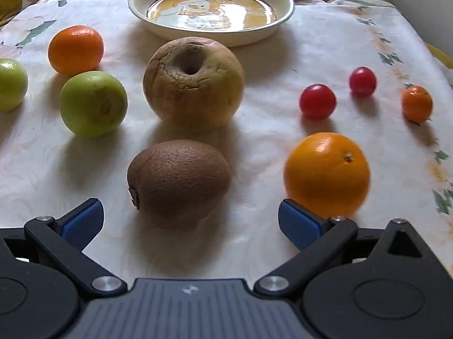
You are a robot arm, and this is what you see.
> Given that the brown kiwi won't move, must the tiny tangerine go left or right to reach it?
Left
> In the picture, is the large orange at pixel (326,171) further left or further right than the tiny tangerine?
Left
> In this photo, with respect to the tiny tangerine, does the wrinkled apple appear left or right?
Left
